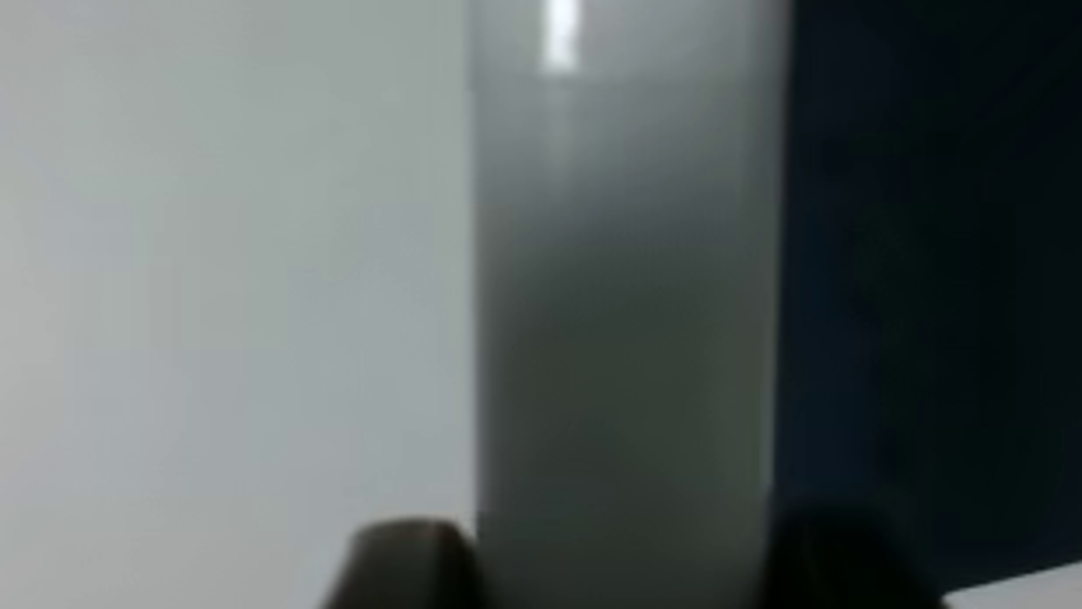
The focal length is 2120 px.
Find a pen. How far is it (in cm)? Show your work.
Position in the image: (625, 8)
Opposite edges: (473, 145), (781, 147)
Size in the image = √((781 - 473)² + (147 - 145)²) = 308 px
Actual size ≈ 1.5 cm
Distance from the camera = focal length × actual size / size in the image = 2120 × 1.5 / 308 = 10.3 cm
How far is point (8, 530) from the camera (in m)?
0.248
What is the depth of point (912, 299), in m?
0.239
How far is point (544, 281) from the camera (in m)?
0.103
